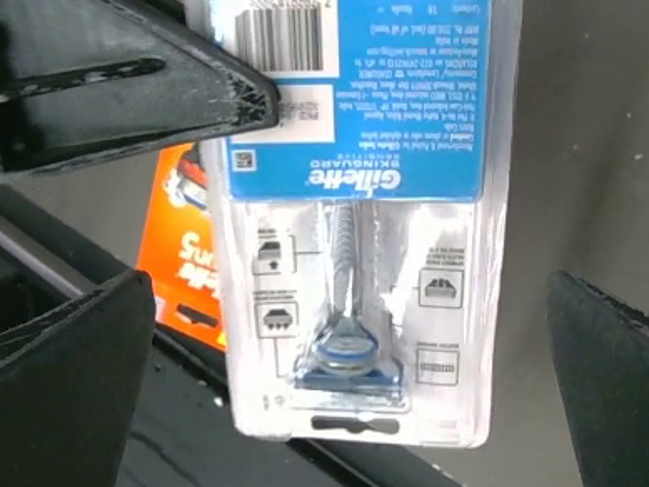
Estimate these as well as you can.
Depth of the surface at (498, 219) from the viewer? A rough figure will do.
0.21 m

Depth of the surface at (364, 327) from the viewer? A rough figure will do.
0.23 m

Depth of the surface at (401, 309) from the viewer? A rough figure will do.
0.23 m

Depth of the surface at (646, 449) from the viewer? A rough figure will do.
0.10 m

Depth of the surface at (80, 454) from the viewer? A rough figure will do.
0.12 m

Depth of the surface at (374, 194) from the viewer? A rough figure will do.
0.21 m

